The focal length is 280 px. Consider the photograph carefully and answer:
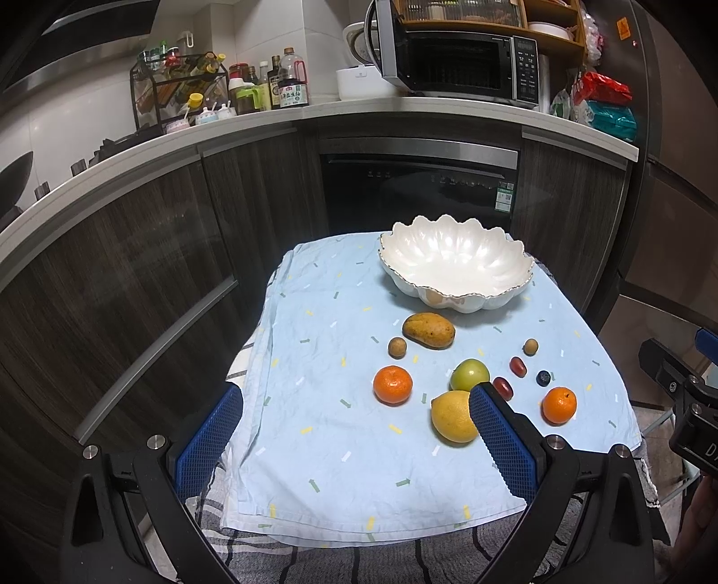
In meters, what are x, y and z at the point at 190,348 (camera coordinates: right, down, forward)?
(-0.400, 0.102, 0.582)

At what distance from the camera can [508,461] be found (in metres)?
0.07

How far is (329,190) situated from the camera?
847 mm

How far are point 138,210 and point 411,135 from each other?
66.8 cm

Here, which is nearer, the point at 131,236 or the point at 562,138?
the point at 131,236

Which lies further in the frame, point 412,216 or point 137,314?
point 412,216

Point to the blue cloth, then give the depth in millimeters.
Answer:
(314, 449), 272 millimeters

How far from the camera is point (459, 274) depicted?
0.50 metres

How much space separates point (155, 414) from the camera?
496 mm

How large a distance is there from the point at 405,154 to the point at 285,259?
43.5cm

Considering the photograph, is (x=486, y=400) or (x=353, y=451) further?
(x=353, y=451)

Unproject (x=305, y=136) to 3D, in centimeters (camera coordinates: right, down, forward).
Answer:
(-15.6, -52.7, 73.9)

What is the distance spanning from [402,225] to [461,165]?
0.926 ft

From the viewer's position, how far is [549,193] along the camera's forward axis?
54.5 cm

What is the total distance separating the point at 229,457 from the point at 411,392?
0.23 m

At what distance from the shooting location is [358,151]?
2.359 ft

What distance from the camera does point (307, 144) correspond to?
2.484ft

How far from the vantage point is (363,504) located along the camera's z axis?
0.726 feet

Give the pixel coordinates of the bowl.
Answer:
(453, 288)
